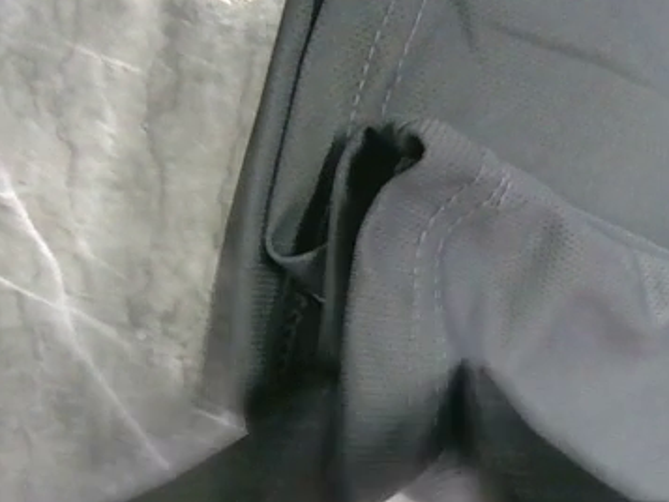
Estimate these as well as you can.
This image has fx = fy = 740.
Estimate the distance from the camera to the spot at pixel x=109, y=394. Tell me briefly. Estimated at 15 cm.
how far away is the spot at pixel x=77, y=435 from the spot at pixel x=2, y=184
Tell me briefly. The distance is about 5 cm.
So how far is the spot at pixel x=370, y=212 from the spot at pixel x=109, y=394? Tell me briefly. Just about 6 cm.
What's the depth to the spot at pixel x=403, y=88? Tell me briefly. 15 cm or so.
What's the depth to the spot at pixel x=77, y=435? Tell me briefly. The camera is 15 cm from the spot at pixel x=77, y=435.
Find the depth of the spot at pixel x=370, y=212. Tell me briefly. I'd estimate 14 cm.
